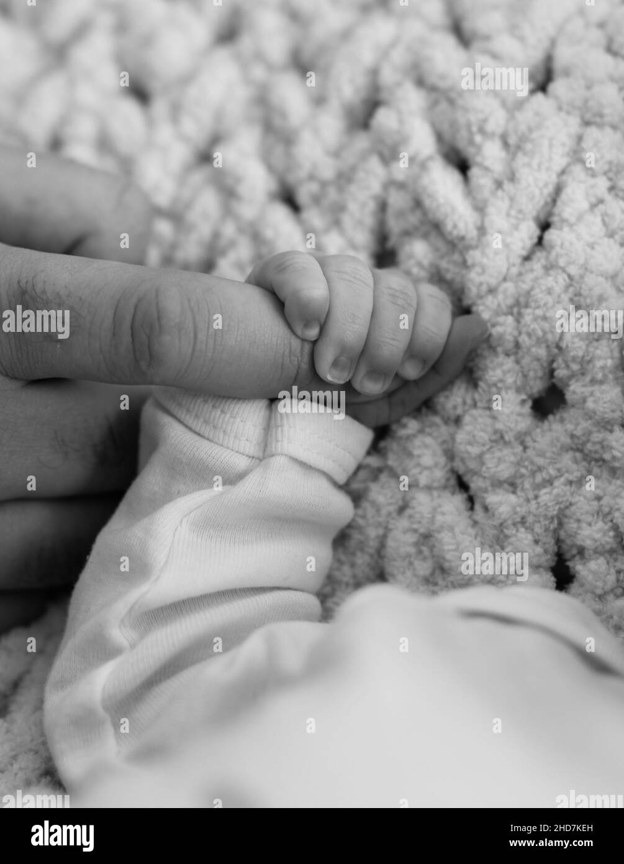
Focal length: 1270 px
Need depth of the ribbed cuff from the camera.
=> It's 20cm away.
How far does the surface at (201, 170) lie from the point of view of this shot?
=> About 25cm from the camera.
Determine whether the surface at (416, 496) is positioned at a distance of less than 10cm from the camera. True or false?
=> false
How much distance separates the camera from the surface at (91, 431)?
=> Around 22cm.
